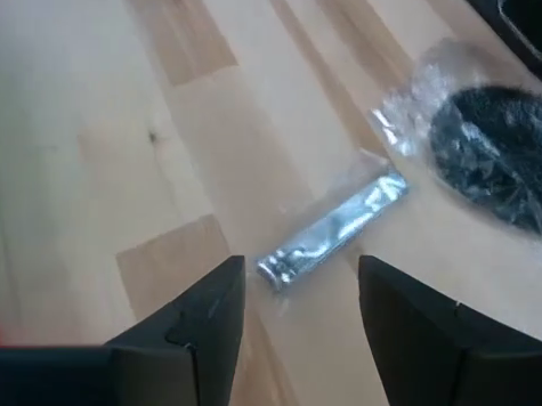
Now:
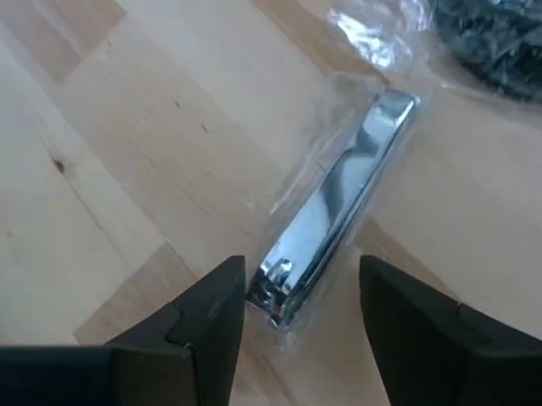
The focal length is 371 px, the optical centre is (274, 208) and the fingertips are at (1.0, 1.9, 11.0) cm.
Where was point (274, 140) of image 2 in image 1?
[312, 175]
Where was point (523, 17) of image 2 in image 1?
[481, 150]
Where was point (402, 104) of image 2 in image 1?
[398, 183]
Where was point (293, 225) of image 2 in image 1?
[307, 232]
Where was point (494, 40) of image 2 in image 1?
[463, 157]
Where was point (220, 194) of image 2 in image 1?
[264, 195]
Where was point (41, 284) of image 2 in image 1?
[105, 213]
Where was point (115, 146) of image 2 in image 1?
[199, 140]
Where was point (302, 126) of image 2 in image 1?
[333, 172]
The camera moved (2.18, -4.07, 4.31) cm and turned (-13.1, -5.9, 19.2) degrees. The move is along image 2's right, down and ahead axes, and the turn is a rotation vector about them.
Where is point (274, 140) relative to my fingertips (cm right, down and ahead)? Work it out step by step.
Match in image 1: (312, 175)
Lens distortion: small
With the camera's turn undone = (312, 175) rotated by (13.1, 5.9, -19.2) degrees = (325, 68)
Shift in y = 68 - 140 = -72 px
Pixels from centre = 68 - 208 = -140 px
Depth = (focal length * move down - pixels from centre * move ahead) / shift = (371 * (-4.07) - (-140) * 4.31) / (-72) = (-1509.97 - (-603.4)) / (-72) = -906.57 / (-72) = 12.6 cm
Right of the camera = (x - centre x) * depth / focal length = (274 - 274) * 12.6 / 371 = 0.0 cm
Down from the camera = (y - centre y) * depth / focal length = (140 - 208) * 12.6 / 371 = -2.3 cm
Offset = (right, down, depth) - fingertips = (0.0, -2.3, 12.6) - (1.0, 1.9, 11.0) = (-1.0, -4.2, 1.6) cm
Between the fingers? no
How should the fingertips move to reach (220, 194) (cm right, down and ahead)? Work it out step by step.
Match in image 1: (264, 195)
Lens distortion: small
With the camera's turn undone = (264, 195) rotated by (13.1, 5.9, -19.2) degrees = (284, 107)
Shift in y = 107 - 194 = -87 px
Pixels from centre = 107 - 208 = -101 px
Depth = (focal length * move down - pixels from centre * move ahead) / shift = (371 * (-4.07) - (-101) * 4.31) / (-87) = (-1509.97 - (-435.31)) / (-87) = -1074.66 / (-87) = 12.4 cm
Right of the camera = (x - centre x) * depth / focal length = (220 - 274) * 12.4 / 371 = -1.8 cm
Down from the camera = (y - centre y) * depth / focal length = (194 - 208) * 12.4 / 371 = -0.5 cm
Offset = (right, down, depth) - fingertips = (-1.8, -0.5, 12.4) - (1.0, 1.9, 11.0) = (-2.8, -2.4, 1.4) cm
Between the fingers? no
